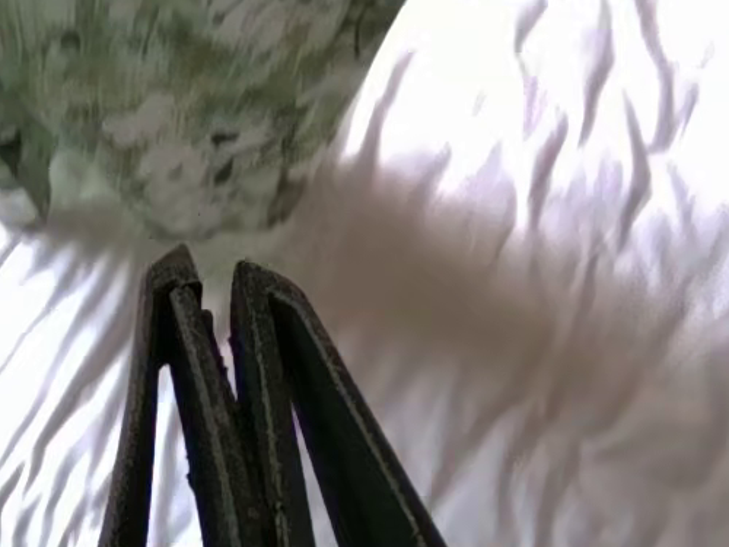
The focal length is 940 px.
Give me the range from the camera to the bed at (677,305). The camera is 27 inches from the bed at (677,305).
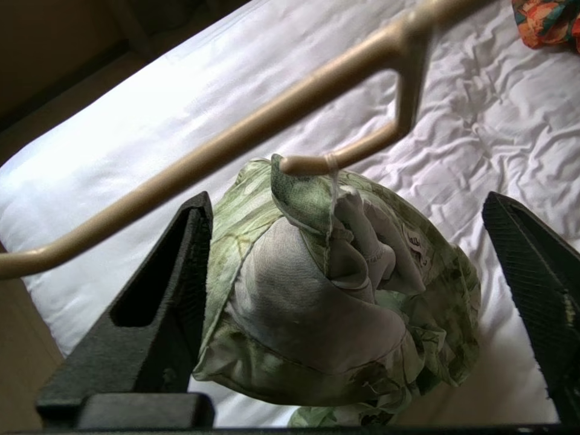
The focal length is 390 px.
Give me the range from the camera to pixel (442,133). The camera is 25 inches from pixel (442,133).
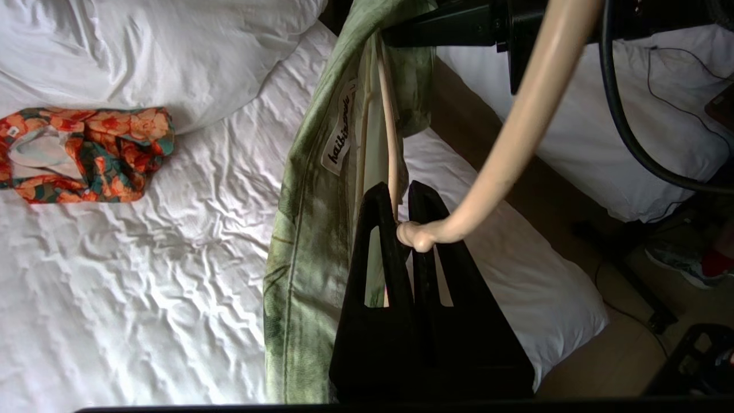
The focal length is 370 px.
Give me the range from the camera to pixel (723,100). The camera is 41 inches from pixel (723,100).
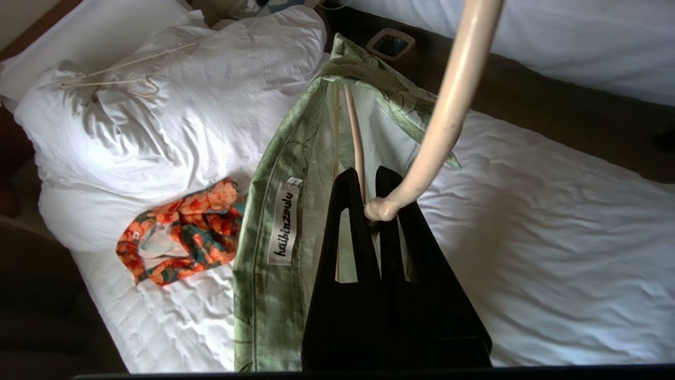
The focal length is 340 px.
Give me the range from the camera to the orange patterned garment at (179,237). The camera is 37 inches from the orange patterned garment at (179,237).
